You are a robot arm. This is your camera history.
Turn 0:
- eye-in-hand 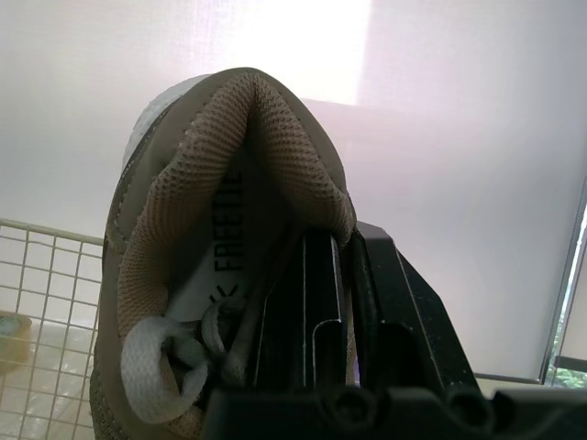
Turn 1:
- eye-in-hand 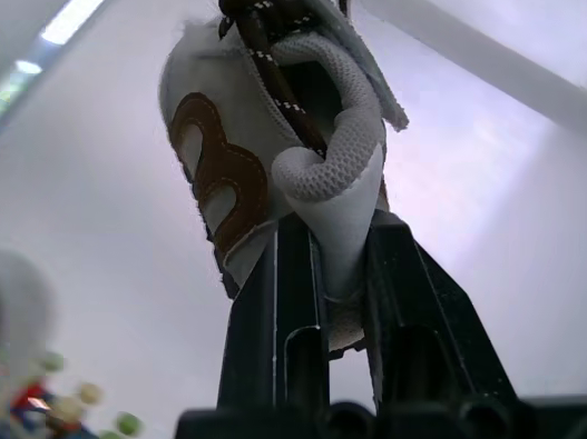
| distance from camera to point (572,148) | 92.9 centimeters |
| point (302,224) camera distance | 8.2 centimeters |
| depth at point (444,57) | 99.3 centimeters |
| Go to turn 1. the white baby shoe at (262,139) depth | 11.0 centimeters |
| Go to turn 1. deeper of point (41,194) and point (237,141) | Point (41,194) |
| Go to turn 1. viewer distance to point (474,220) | 91.1 centimeters |
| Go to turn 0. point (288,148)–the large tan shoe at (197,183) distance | 2.0 centimeters |
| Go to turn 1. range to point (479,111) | 95.9 centimeters |
